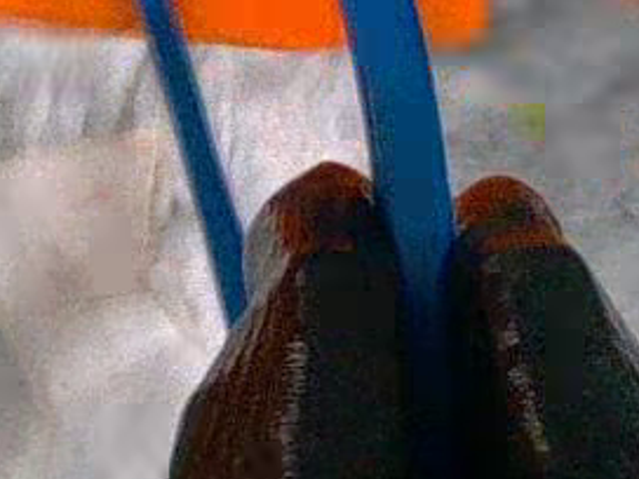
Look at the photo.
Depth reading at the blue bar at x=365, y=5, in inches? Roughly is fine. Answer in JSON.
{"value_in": 3}

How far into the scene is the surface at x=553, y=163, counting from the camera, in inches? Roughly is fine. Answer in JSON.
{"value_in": 33}

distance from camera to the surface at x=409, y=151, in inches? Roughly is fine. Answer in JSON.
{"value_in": 3}

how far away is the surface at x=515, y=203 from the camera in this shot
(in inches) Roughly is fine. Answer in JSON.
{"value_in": 3}

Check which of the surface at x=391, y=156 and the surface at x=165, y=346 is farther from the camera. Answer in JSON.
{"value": "surface at x=165, y=346"}

